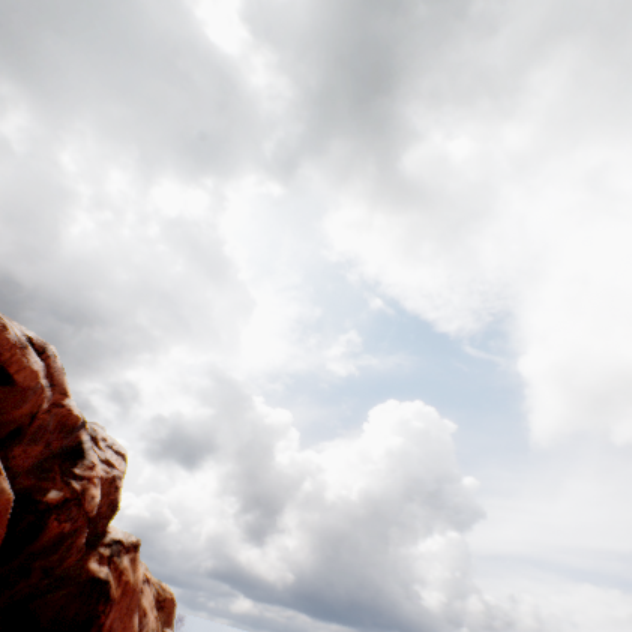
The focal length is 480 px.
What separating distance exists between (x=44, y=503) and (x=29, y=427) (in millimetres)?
2001

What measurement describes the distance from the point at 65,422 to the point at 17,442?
1.48 metres

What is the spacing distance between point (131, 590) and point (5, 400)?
778 cm

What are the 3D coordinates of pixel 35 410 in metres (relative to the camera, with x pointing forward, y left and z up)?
(10.39, 6.38, -2.23)

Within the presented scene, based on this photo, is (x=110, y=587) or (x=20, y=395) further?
(x=110, y=587)

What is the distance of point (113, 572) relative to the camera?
12.9 meters

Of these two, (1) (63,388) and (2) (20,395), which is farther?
(1) (63,388)

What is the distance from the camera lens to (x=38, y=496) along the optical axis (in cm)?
1080

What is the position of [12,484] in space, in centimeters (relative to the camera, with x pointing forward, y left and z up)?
(1048, 712, -403)

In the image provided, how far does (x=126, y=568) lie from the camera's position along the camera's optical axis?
535 inches

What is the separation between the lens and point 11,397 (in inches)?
380

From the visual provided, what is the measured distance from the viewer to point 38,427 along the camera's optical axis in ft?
35.9

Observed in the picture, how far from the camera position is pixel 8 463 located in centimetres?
1038

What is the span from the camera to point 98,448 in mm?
15195

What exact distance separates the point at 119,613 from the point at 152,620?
180 inches

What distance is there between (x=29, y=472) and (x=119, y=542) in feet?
14.9

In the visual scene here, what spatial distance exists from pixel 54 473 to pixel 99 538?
3.15 m

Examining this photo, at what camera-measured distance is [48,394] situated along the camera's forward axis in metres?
11.0

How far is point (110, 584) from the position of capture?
12.3 m

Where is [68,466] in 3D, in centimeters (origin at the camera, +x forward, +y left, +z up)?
(1246, 683, -424)
